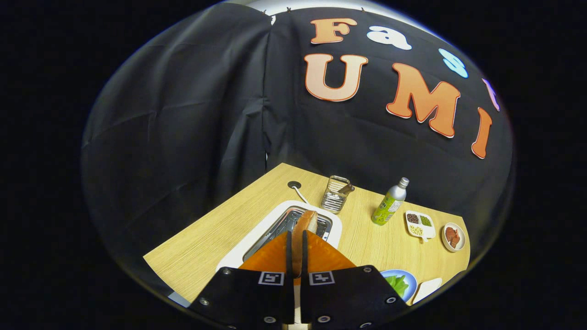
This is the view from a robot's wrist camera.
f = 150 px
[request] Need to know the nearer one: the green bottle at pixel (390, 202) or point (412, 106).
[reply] green bottle at pixel (390, 202)
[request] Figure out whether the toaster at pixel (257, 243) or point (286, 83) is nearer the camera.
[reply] toaster at pixel (257, 243)
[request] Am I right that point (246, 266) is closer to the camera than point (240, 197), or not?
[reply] yes
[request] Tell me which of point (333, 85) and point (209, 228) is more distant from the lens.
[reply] point (333, 85)
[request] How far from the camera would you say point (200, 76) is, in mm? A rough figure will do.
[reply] 387
